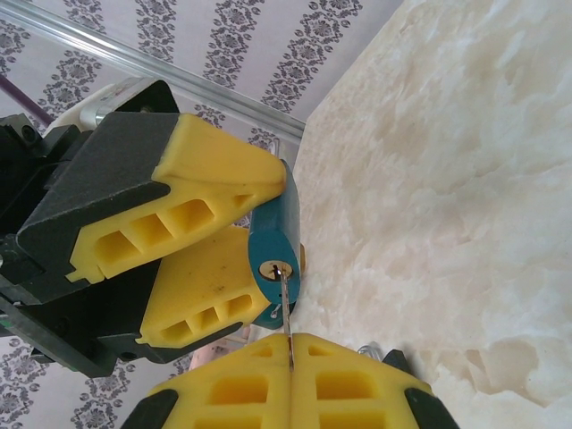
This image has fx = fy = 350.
<question>Find the depth of point (146, 17).</question>
<answer>Roughly 634 mm</answer>
<question>What distance is point (65, 331) from the camera at?</question>
<answer>Roughly 115 mm</answer>
<question>Taking 740 mm as the threshold, is point (398, 147) beyond it from the camera? (yes/no)</question>
<answer>No</answer>
<question>Which object has the greater depth, point (71, 194) or point (409, 208)?</question>
<answer>Point (409, 208)</answer>
